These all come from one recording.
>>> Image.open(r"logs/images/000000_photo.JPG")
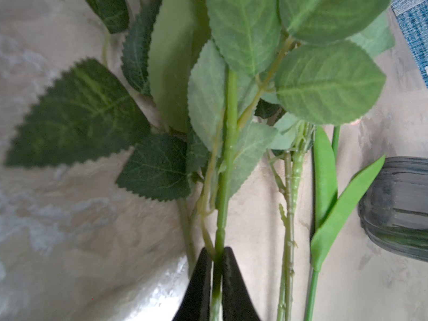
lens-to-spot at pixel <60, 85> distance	7.2 centimetres
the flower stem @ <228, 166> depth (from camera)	7.8 centimetres
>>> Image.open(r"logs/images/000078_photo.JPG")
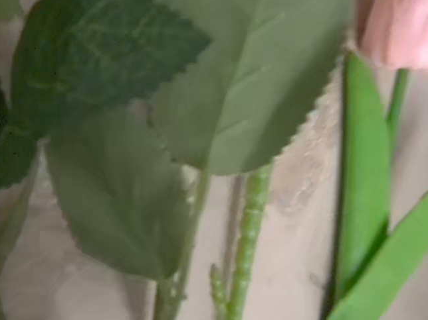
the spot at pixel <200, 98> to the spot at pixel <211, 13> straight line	1.6 centimetres
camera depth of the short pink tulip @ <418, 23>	15.8 centimetres
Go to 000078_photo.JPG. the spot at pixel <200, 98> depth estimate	9.3 centimetres
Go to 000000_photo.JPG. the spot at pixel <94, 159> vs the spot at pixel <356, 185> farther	The spot at pixel <356, 185>
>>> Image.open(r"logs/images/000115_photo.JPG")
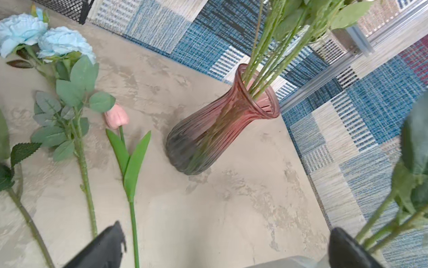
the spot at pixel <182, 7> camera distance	51.8 centimetres
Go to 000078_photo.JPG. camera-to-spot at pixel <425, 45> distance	16.1 centimetres
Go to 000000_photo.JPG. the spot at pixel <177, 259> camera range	9.8 centimetres
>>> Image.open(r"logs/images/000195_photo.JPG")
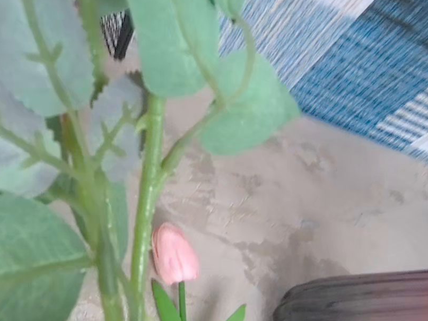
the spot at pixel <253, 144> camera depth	10.8 centimetres
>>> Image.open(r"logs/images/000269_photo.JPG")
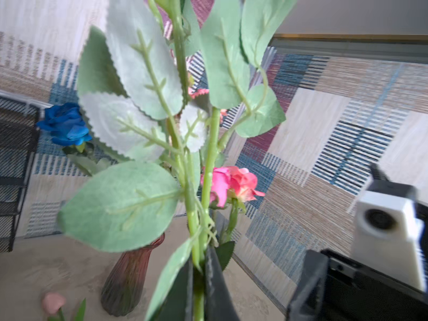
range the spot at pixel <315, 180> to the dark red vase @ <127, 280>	70.2 centimetres
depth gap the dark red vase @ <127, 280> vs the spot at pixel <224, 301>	37.1 centimetres
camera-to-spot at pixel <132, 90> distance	7.0 centimetres
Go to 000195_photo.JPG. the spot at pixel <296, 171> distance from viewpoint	42.6 centimetres
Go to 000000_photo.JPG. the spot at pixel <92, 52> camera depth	7.8 centimetres
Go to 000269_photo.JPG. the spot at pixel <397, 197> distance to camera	16.9 centimetres
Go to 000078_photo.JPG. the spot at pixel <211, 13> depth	8.9 centimetres
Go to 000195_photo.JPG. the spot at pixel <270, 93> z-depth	10.9 centimetres
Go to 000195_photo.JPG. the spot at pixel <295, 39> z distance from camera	43.0 centimetres
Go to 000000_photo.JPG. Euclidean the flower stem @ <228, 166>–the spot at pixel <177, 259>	5.7 centimetres
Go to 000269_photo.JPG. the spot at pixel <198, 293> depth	8.3 centimetres
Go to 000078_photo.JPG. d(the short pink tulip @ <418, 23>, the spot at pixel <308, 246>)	8.2 centimetres
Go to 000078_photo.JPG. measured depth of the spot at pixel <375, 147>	17.2 centimetres
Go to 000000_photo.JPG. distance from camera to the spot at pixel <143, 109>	8.8 centimetres
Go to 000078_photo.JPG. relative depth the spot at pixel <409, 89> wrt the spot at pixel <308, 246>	4.5 centimetres
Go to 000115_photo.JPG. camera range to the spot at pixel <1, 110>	32.0 centimetres
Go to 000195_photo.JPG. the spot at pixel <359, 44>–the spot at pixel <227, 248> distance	26.2 centimetres
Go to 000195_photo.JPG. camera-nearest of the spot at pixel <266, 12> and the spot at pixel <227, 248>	The spot at pixel <227, 248>
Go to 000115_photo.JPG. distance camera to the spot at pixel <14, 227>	27.9 centimetres
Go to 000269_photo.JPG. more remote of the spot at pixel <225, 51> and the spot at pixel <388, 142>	The spot at pixel <388, 142>
